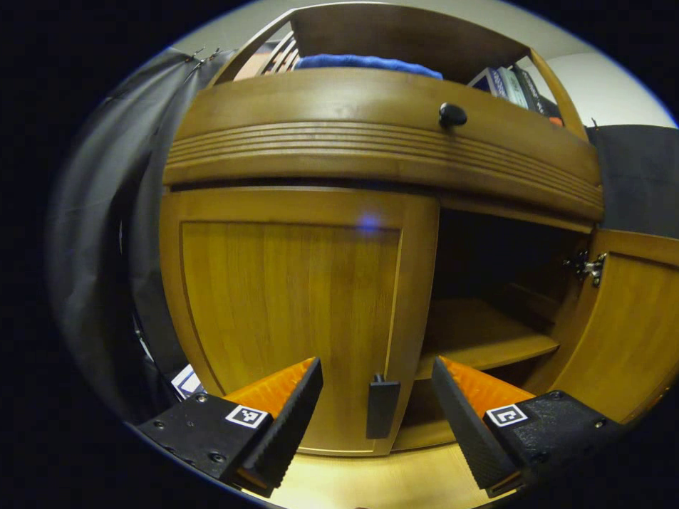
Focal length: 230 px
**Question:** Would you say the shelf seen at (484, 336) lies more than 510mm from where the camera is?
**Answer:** No

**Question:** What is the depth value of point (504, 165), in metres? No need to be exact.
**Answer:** 0.15m from the camera.

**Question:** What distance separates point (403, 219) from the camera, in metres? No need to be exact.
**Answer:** 0.17m, roughly.

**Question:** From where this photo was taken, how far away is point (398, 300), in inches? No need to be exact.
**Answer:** 8in.

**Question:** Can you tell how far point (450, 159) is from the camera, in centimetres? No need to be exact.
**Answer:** It's about 15cm away.

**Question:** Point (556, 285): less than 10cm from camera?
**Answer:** No

